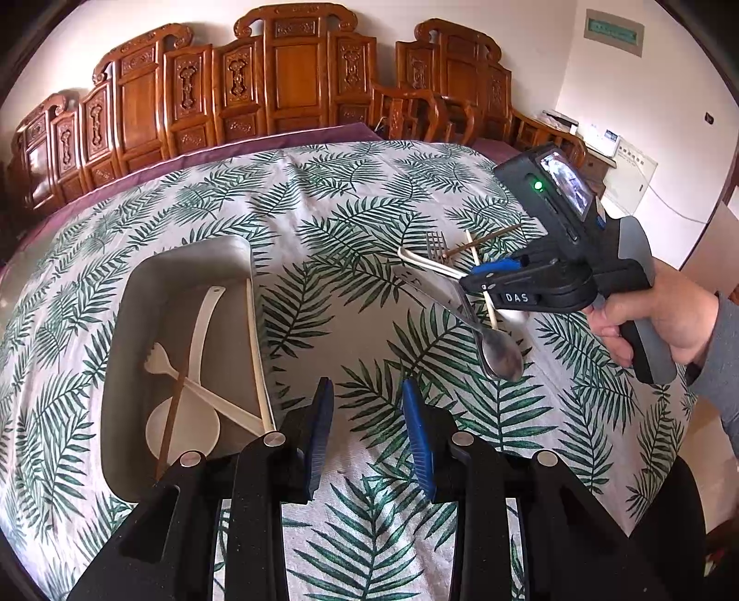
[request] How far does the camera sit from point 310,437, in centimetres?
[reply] 8.2
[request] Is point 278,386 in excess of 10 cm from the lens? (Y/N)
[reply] Y
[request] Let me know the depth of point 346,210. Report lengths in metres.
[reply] 0.359
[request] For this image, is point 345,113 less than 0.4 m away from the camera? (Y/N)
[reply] N
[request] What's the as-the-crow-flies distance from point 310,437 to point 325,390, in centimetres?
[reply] 3.0
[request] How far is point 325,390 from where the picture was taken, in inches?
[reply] 4.4
